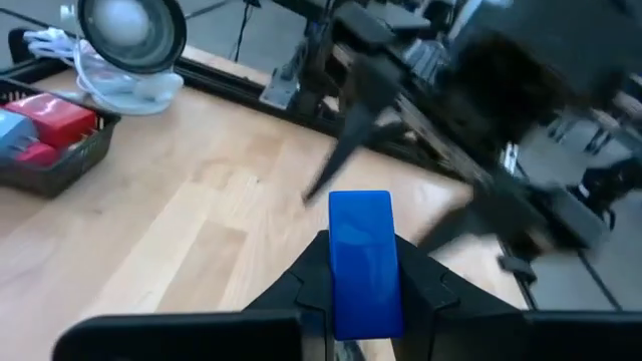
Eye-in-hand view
- How far is the spot at pixel (241, 120) from me, looking through this camera? Reply in plain English.
- That's 21.2 in.
- How much farther from the camera is the spot at pixel (26, 67) than the spot at pixel (65, 288)? Reply in plain English.
- 7.0 in more distance.
- Is it the case that the spot at pixel (232, 235) lies farther from the camera than the spot at pixel (462, 123)? (Y/N)
- Y
